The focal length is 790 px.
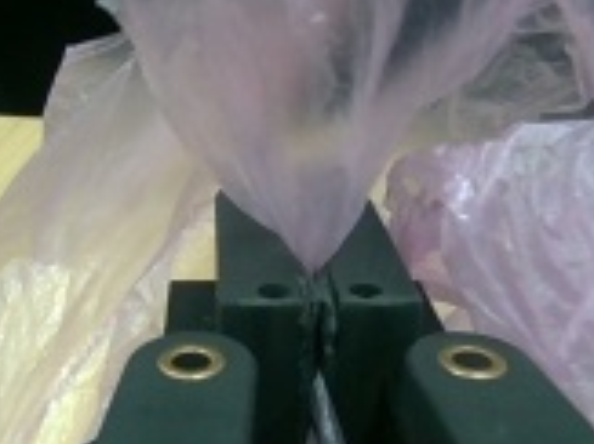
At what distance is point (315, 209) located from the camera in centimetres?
9.7

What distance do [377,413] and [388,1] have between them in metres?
0.047

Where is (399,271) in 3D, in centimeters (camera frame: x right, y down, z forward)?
(1.1, 0.6, 9.2)

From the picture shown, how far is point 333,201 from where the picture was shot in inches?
3.83

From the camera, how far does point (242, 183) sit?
99mm

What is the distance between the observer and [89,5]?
1.265 meters

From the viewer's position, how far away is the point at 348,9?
0.306ft

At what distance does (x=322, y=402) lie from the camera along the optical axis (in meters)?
0.088

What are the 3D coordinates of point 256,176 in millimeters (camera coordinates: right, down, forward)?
(-5, -6, 98)

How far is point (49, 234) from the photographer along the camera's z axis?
0.159m

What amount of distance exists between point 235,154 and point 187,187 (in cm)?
4.9

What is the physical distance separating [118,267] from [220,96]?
0.062m

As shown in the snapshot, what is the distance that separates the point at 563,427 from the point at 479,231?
7.4cm

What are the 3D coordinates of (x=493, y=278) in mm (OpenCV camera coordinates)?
(32, 9, 134)

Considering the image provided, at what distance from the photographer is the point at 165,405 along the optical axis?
0.223 ft

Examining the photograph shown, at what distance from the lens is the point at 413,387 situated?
0.249 ft

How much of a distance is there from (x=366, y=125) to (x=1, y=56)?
4.827 ft
